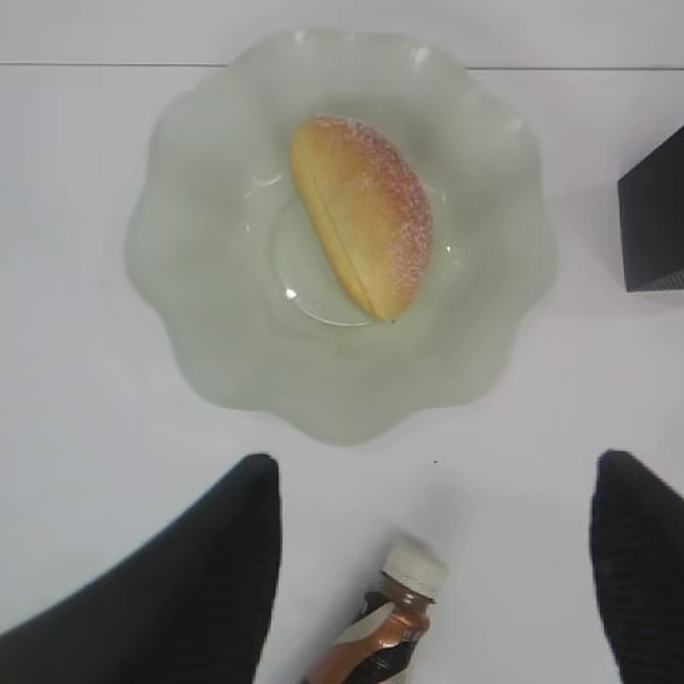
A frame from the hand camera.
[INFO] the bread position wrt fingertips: Left by 1 inch / up by 0 inches / forward by 10 inches.
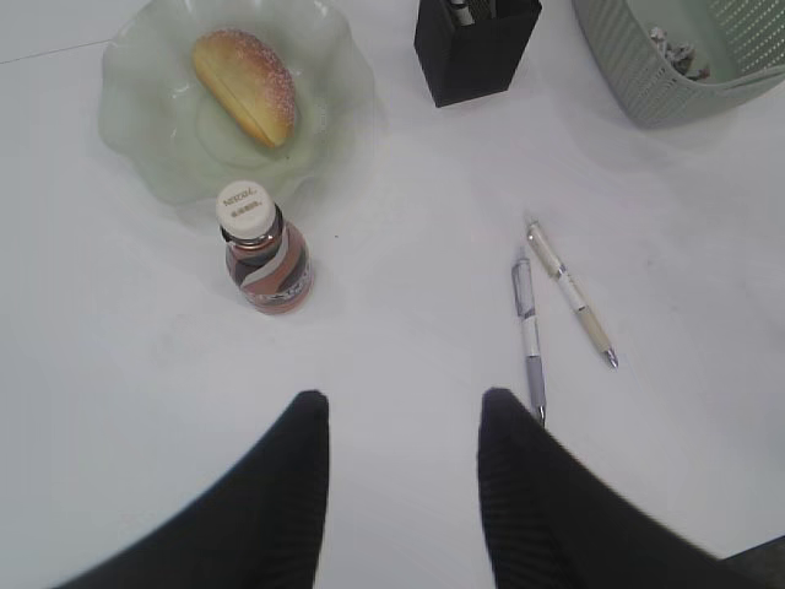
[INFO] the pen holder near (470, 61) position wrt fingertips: Right by 2 inches / up by 2 inches / forward by 17 inches.
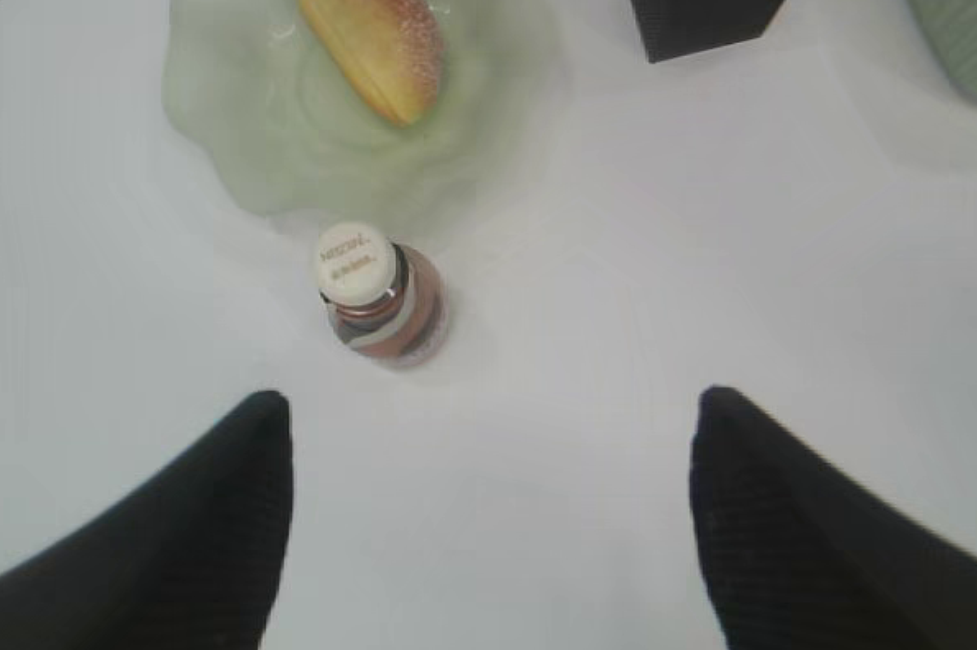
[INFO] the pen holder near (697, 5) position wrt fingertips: Right by 4 inches / up by 1 inch / forward by 14 inches.
